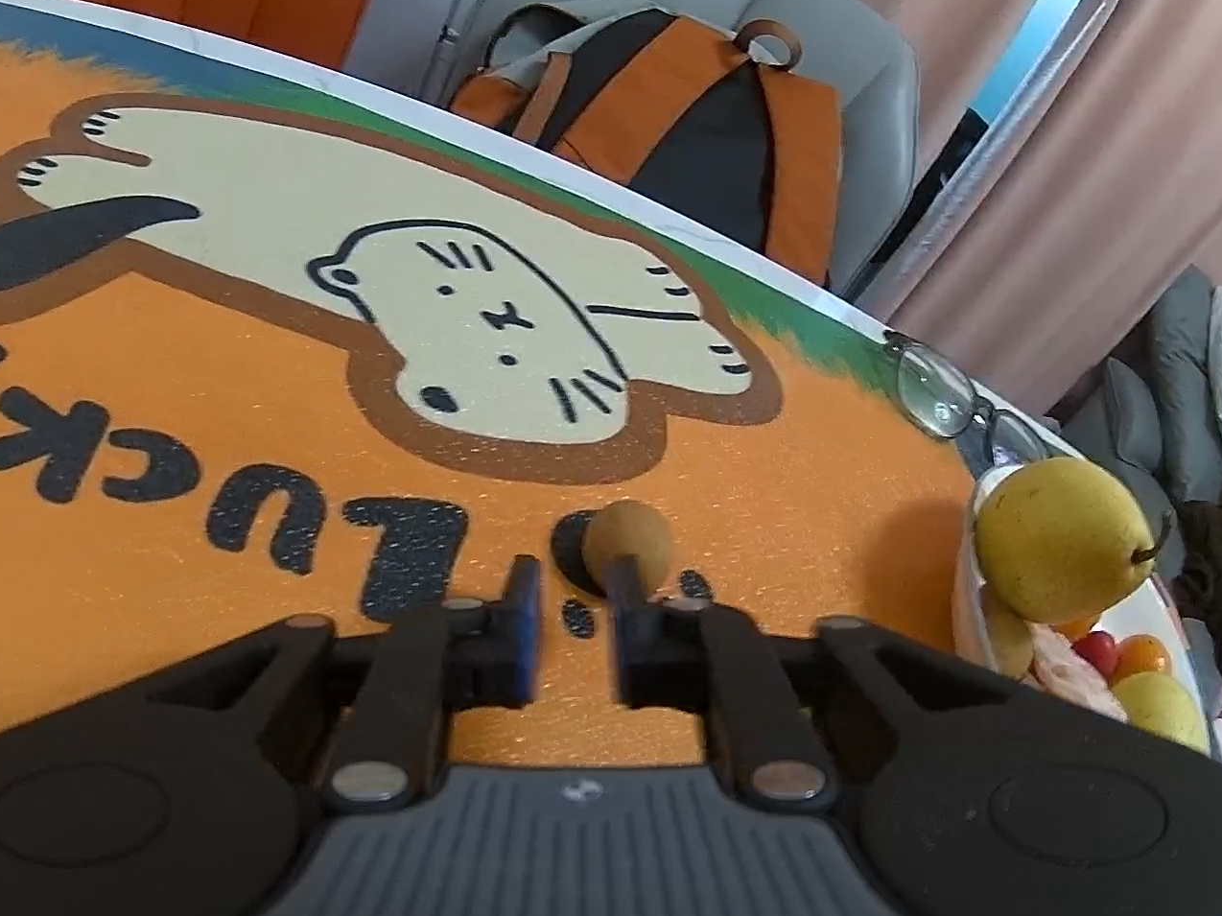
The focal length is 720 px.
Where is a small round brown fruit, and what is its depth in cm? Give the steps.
Position in the image: (625, 527)
Edges: (582, 540), (672, 550)
Size in the image = √((672 − 582)² + (550 − 540)²) = 91 px
Actual size ≈ 2.5 cm
Distance = focal length × actual size ÷ size in the image = 720 × 2.5 ÷ 91 = 19.8 cm
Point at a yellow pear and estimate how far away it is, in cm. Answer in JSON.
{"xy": [1063, 540], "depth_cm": 19.4}
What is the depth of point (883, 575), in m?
0.257
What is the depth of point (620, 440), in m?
0.244
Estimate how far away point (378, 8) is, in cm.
81.3
